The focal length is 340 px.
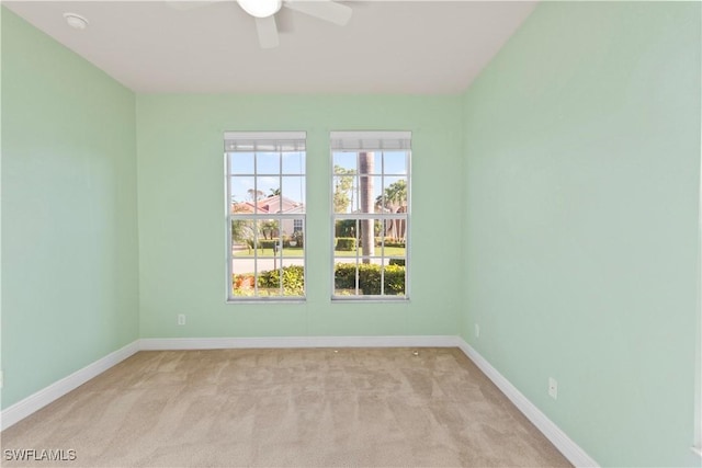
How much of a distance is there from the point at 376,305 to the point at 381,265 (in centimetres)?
44

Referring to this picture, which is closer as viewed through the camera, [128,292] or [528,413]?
[528,413]

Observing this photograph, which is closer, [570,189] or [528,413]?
[570,189]

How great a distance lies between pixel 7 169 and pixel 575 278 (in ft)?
11.7

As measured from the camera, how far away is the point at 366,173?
3754mm

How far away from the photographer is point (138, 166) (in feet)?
11.8

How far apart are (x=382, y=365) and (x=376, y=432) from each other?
41.4 inches

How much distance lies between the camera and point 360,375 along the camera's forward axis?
9.80 feet

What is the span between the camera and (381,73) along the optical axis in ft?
10.3

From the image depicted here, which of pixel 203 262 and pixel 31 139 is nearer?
pixel 31 139

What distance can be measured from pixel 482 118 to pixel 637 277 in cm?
210

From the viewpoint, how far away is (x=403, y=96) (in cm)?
366

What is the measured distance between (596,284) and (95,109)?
399 cm

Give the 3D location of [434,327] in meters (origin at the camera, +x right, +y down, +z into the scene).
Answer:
(0.93, 1.03, 3.75)

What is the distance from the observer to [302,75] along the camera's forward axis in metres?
3.19

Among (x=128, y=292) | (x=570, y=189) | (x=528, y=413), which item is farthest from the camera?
(x=128, y=292)

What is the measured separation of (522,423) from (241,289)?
2.89 m

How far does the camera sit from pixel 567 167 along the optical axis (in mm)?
1938

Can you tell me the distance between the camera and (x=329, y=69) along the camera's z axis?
308 centimetres

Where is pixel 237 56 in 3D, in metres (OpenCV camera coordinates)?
(-0.95, -1.49, 2.84)

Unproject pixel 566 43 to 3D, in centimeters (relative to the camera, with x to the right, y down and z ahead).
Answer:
(123, -109, 193)

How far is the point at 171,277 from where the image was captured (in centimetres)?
365

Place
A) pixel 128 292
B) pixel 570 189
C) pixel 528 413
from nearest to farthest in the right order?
pixel 570 189 < pixel 528 413 < pixel 128 292
